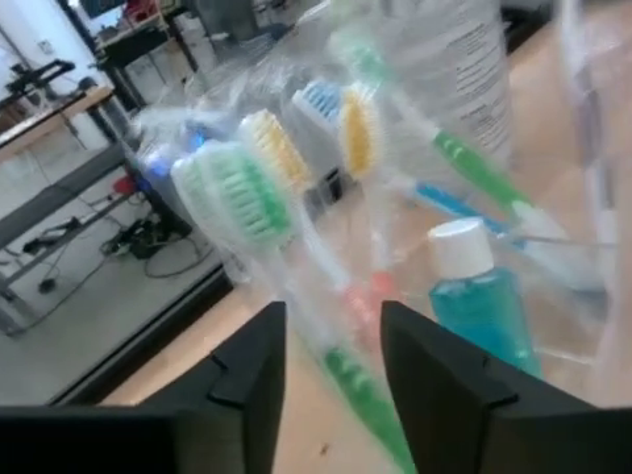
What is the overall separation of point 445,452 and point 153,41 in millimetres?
3179

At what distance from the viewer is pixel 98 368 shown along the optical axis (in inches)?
12.87

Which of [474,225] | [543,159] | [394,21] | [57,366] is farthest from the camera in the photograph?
[57,366]

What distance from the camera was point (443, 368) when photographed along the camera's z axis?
7.2cm

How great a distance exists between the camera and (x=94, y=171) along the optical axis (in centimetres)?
226.7

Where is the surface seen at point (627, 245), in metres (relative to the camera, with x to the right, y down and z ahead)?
(0.178, 0.005, 0.253)

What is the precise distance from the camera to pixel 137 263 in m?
2.340

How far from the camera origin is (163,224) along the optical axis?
2.429m

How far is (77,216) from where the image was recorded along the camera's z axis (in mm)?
2579

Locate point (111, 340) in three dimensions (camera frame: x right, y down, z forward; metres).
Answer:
(-0.929, 0.469, 1.873)

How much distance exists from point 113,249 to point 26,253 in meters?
0.528

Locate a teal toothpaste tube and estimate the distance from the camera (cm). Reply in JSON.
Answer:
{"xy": [486, 303], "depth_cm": 17.7}

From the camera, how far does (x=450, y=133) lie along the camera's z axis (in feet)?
0.977

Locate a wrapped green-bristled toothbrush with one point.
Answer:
(242,198)

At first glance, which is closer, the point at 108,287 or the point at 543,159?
the point at 543,159

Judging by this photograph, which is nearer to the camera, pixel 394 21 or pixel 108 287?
pixel 394 21

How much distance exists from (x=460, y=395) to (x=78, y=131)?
2.962m

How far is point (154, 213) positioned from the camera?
250.3 centimetres

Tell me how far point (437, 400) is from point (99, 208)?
9.240 ft
